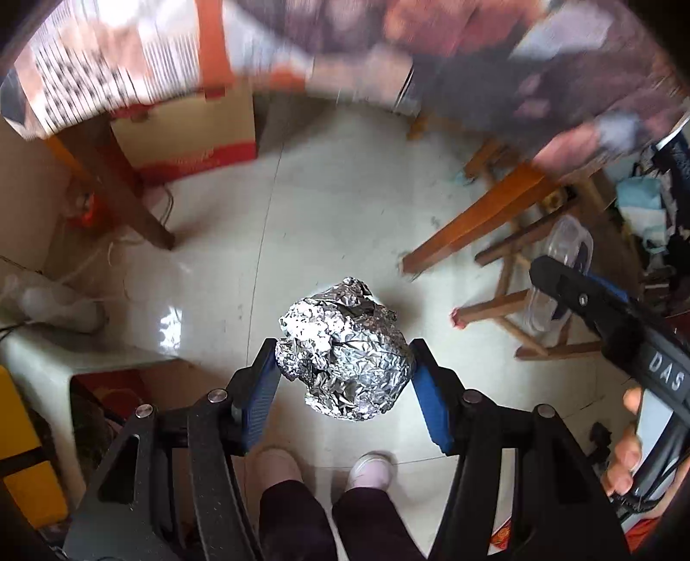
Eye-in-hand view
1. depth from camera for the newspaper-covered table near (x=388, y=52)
12.3 cm
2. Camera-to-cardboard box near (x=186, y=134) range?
48.6 cm
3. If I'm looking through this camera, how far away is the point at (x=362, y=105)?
84.1 cm
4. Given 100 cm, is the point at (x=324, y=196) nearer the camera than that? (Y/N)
Y
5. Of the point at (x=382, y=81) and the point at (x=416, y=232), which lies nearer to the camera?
the point at (x=382, y=81)
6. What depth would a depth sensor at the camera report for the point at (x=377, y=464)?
52.9 cm
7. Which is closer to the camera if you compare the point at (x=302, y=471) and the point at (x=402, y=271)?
the point at (x=302, y=471)
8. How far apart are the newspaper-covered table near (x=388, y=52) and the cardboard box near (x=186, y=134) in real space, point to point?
58.3 cm
